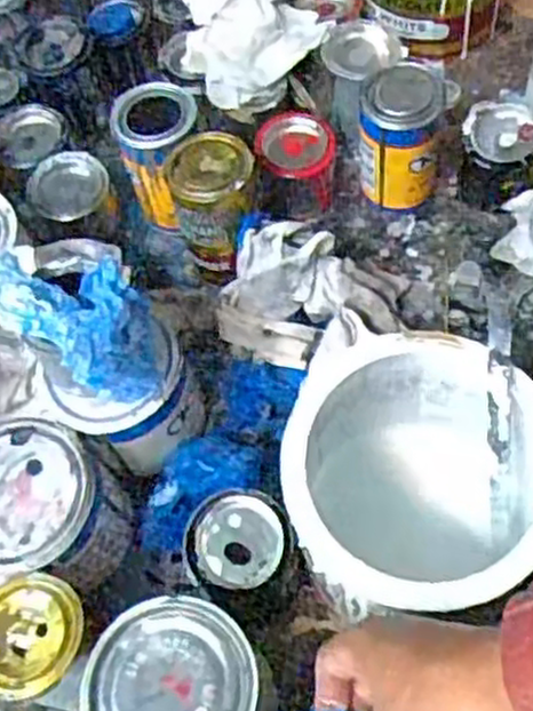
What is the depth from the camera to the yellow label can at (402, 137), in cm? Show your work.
Opposite edges: (421, 62), (382, 209)
Real size parallel to the image plane ≈ 13.8 cm
Size in the image = sqrt((421 - 382)^2 + (209 - 62)^2) = 152 px
Focal length ≈ 860 px
Depth = focal length * real size / size in the image = 860 * 13.8 / 152 = 78.1 cm
